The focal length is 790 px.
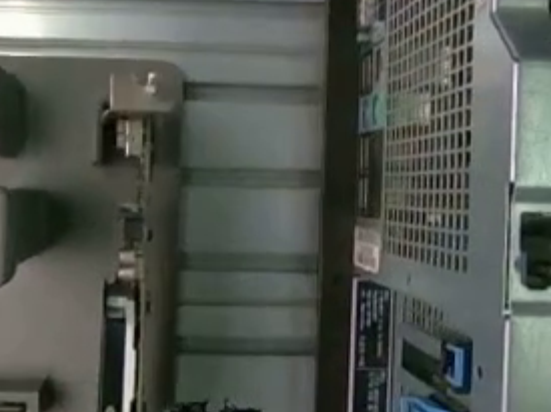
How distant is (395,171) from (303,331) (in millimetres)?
104

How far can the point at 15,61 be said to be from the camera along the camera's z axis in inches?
13.82

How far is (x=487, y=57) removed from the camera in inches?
9.03

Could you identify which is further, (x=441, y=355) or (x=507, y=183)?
(x=441, y=355)

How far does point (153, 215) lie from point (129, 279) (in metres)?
0.069

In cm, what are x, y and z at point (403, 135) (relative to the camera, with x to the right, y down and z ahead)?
(4.7, -2.7, 30.5)

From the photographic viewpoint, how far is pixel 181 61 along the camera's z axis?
369 mm

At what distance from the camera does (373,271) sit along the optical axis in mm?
337

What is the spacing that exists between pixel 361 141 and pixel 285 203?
0.047 m

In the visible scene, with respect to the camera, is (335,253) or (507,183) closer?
(507,183)

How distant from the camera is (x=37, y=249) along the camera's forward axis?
0.335m

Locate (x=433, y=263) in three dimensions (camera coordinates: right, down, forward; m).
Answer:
(0.051, 0.019, 0.269)

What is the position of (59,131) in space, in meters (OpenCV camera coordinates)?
(-0.100, -0.035, 0.355)

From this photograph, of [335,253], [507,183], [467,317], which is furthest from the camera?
[335,253]

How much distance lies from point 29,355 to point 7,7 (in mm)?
164

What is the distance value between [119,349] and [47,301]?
0.279 feet

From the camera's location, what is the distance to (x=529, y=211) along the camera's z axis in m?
0.216

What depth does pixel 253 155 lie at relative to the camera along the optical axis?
375 mm

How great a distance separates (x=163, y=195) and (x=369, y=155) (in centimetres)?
9.5

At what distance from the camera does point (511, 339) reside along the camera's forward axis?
215 millimetres

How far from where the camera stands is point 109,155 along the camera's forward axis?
351 mm

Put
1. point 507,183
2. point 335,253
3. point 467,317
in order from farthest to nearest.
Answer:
point 335,253
point 467,317
point 507,183

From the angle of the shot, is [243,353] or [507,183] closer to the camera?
[507,183]
